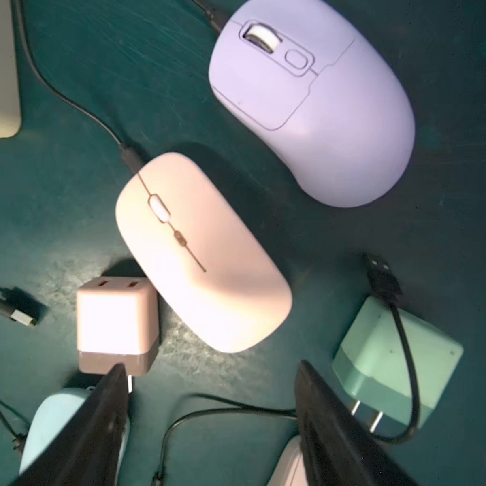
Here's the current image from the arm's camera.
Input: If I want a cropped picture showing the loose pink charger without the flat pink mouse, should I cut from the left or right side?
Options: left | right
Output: right
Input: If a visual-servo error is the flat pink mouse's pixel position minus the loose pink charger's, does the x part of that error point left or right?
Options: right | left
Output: right
